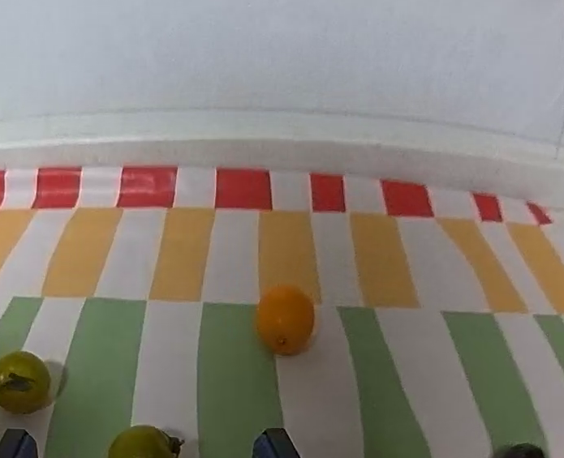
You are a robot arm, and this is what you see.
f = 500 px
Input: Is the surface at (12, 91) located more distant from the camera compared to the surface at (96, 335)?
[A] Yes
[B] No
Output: A
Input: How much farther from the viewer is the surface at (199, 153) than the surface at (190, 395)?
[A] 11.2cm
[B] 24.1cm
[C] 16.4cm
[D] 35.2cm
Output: C
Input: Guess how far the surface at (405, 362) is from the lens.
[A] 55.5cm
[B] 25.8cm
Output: B
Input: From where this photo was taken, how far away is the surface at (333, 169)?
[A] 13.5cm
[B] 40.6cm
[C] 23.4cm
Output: B
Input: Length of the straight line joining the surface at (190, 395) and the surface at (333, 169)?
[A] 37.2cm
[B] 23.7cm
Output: B
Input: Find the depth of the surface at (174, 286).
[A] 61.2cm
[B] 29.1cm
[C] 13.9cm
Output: B
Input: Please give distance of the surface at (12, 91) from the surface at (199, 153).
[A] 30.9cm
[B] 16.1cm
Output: B
